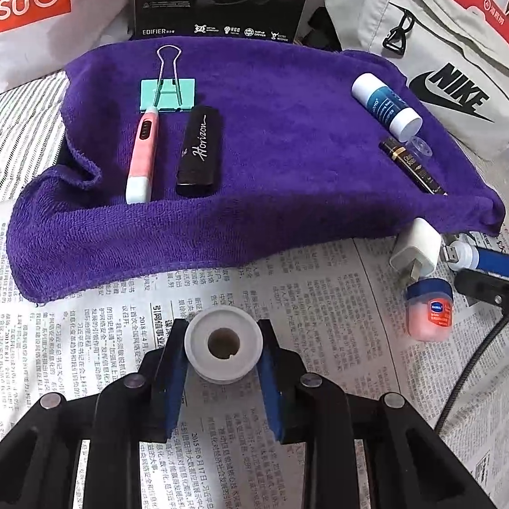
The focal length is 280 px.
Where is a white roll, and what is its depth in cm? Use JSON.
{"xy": [222, 322], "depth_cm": 10.3}
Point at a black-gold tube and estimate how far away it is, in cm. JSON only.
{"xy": [411, 165], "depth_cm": 18.6}
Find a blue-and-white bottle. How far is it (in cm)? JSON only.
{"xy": [384, 103], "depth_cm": 20.3}
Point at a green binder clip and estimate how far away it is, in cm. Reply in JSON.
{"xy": [169, 93], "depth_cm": 18.2}
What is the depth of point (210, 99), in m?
0.202
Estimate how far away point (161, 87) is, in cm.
17.9
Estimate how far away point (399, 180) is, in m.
0.188
